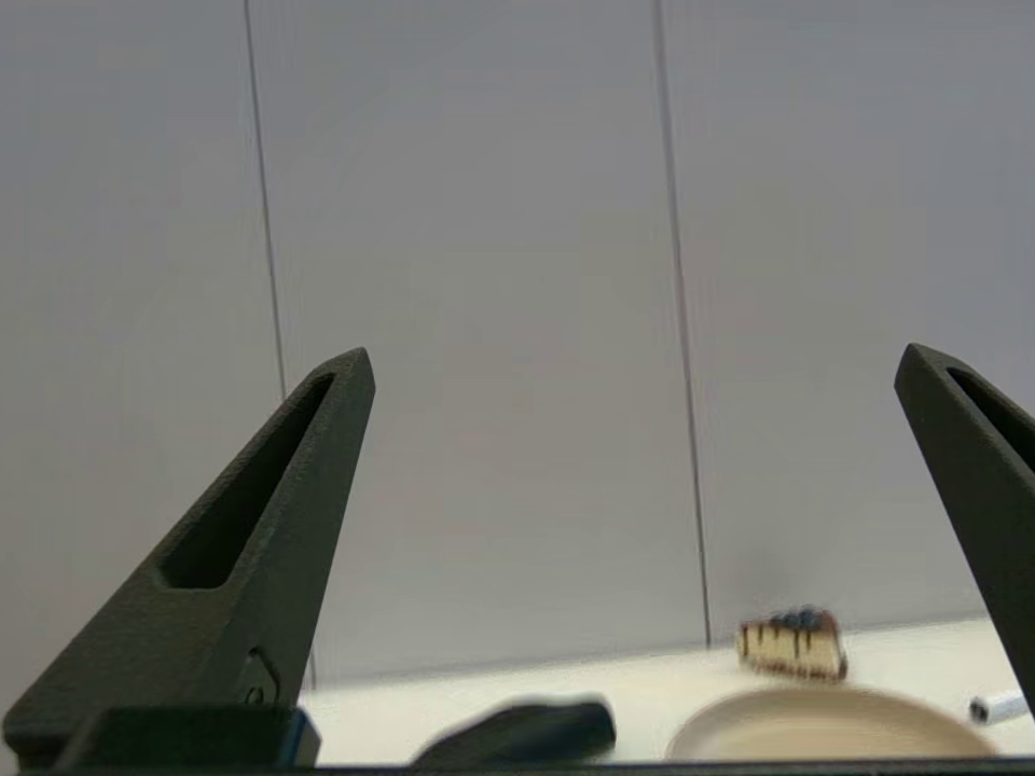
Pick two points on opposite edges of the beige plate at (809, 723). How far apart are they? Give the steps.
True size: about 18.8 cm
Edges: (683, 725), (956, 721)
Apparent size = sqrt((956 - 683)^2 + (725 - 721)^2) = 273 px
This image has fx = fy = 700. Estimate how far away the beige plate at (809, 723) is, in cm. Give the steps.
Depth = focal length * true size / apparent size = 700 * 18.8 / 273 = 48.2 cm
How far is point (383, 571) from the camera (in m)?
0.685
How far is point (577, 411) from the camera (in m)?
0.676
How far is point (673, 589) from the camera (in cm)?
70.5
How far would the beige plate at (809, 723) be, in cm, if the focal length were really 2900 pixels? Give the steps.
Depth = focal length * true size / apparent size = 2900 * 18.8 / 273 = 199.7 cm
